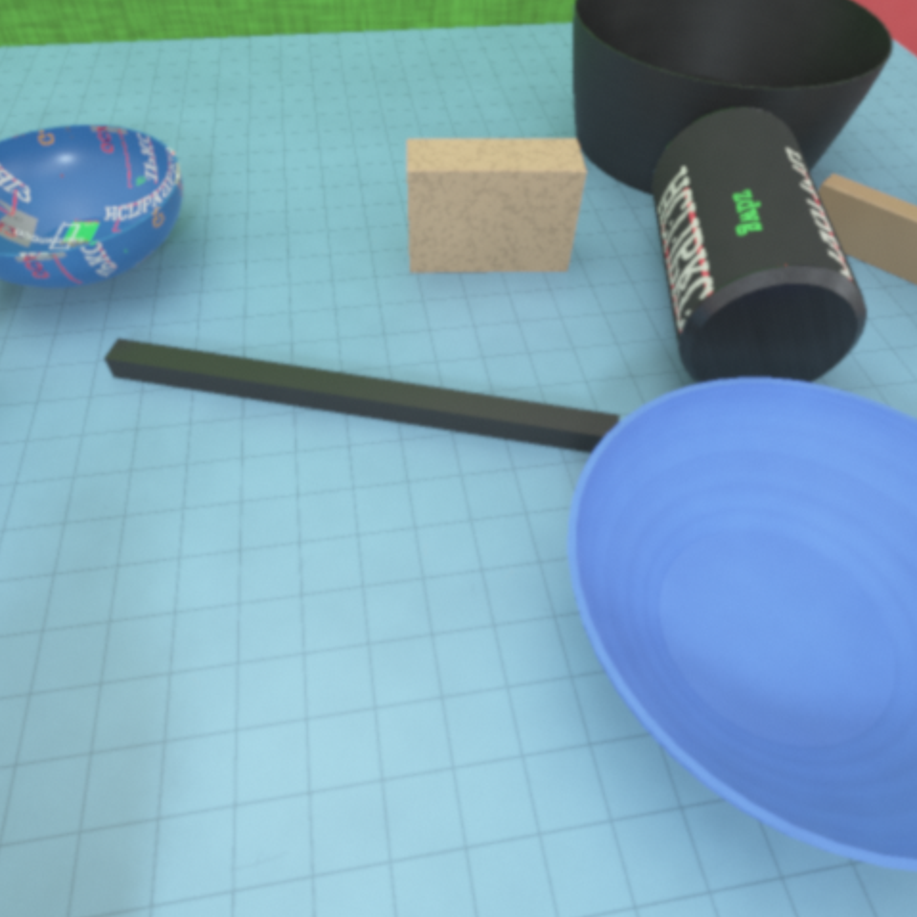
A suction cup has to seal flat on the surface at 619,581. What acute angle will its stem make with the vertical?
about 43 deg

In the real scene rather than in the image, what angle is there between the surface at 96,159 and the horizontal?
about 60 deg

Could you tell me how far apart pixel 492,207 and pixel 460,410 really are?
about 103 mm

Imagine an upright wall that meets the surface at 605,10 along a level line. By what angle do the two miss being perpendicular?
about 82 deg

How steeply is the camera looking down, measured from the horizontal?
about 52 deg

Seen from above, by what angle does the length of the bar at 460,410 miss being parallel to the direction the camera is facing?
about 82 deg

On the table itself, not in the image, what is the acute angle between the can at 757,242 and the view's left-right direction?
about 86 deg

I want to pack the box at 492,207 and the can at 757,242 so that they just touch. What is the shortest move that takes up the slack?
about 37 mm

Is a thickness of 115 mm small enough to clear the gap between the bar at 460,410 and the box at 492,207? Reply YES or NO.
NO

